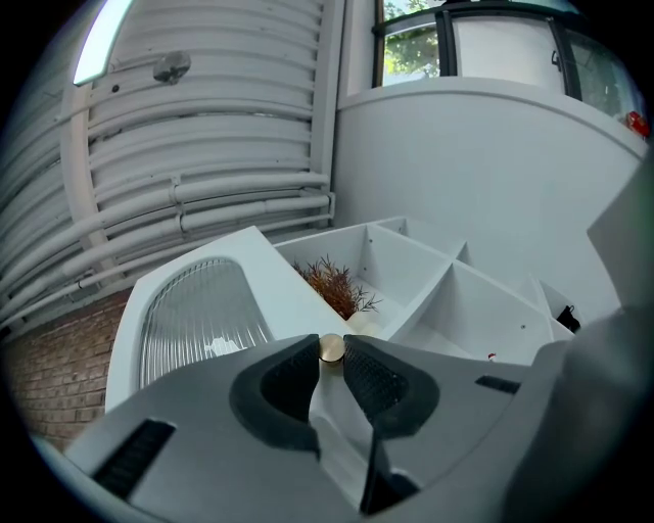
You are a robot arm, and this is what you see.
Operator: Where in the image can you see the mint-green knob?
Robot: I can't spot any mint-green knob.
